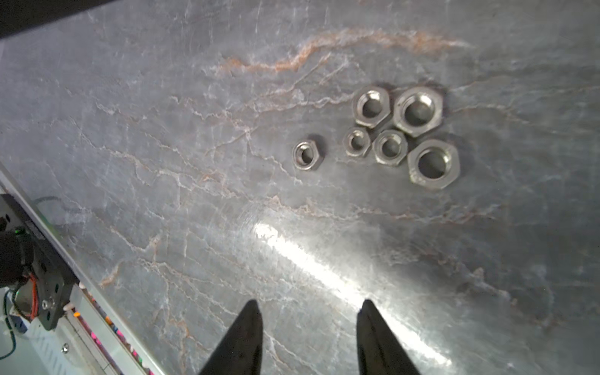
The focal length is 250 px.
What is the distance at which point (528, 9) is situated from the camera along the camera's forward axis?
118 mm

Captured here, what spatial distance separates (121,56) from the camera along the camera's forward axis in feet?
0.82

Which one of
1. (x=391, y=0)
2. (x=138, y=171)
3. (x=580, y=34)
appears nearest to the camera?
(x=580, y=34)

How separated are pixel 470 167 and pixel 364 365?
104 millimetres

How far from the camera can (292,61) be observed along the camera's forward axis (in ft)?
0.56

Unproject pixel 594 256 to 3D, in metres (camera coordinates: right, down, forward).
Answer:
(0.132, 0.029, 0.112)

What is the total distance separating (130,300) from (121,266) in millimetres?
32

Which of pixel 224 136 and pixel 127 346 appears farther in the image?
pixel 127 346

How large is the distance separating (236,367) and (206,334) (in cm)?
15.9

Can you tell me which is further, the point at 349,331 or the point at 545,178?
the point at 349,331

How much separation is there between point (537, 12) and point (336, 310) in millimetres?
183

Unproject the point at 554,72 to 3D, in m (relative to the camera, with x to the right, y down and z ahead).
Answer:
(0.121, -0.051, 0.115)

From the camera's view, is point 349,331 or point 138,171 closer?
point 349,331

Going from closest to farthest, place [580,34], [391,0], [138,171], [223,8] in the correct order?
[580,34] → [391,0] → [223,8] → [138,171]

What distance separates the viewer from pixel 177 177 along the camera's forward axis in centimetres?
22.0

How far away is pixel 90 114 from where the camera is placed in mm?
275

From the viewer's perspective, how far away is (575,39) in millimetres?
111

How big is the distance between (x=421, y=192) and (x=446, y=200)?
13 millimetres

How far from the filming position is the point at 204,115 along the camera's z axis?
206mm

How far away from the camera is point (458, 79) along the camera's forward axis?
5.18 inches

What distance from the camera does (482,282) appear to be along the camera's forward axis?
0.427 ft

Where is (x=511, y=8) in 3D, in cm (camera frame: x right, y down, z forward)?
(10.7, -8.5, 12.1)

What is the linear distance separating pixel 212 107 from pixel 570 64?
0.22 metres
